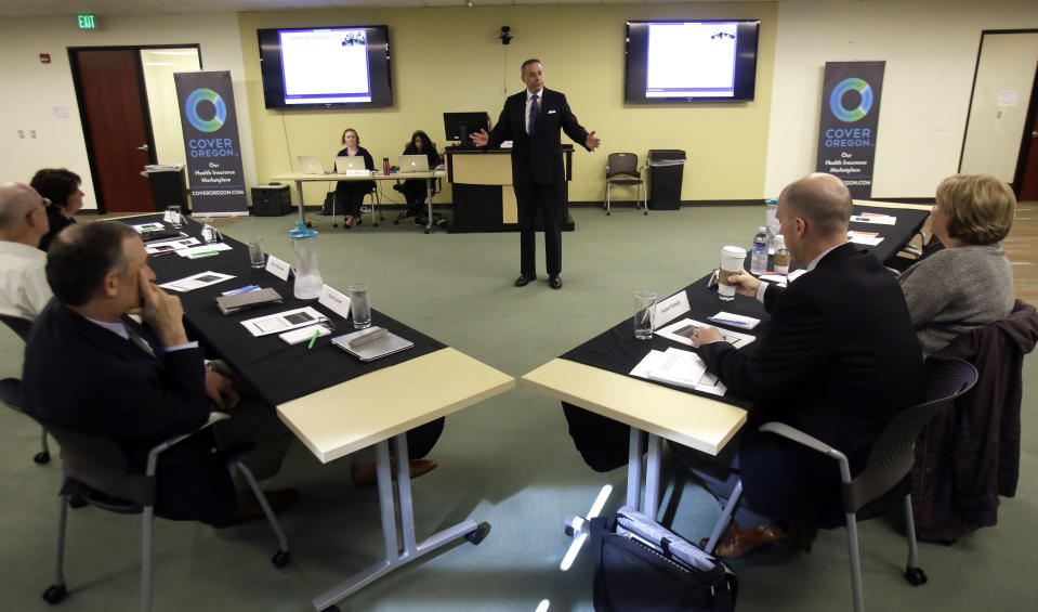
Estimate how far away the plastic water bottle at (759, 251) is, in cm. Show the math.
Edges: (761, 226), (758, 275)
True size: about 21.9 cm
Apparent size = sqrt((761 - 758)^2 + (275 - 226)^2) = 49 px
Focal length: about 610 px
Depth = focal length * true size / apparent size = 610 * 21.9 / 49 = 272.6 cm
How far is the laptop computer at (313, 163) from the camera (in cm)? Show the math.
Edges: (299, 170), (325, 170)
True size: about 30.6 cm
Apparent size = 325 - 299 = 26 px
Depth = focal length * true size / apparent size = 610 * 30.6 / 26 = 717.9 cm
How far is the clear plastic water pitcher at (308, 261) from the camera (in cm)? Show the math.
Edges: (302, 223), (307, 300)
True size: about 29.7 cm
Apparent size = sqrt((307 - 302)^2 + (300 - 223)^2) = 77 px
Depth = focal length * true size / apparent size = 610 * 29.7 / 77 = 235.3 cm
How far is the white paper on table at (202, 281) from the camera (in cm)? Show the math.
Edges: (160, 285), (234, 276)
True size: about 32.6 cm
Apparent size = sqrt((234 - 160)^2 + (285 - 276)^2) = 75 px
Depth = focal length * true size / apparent size = 610 * 32.6 / 75 = 265.1 cm
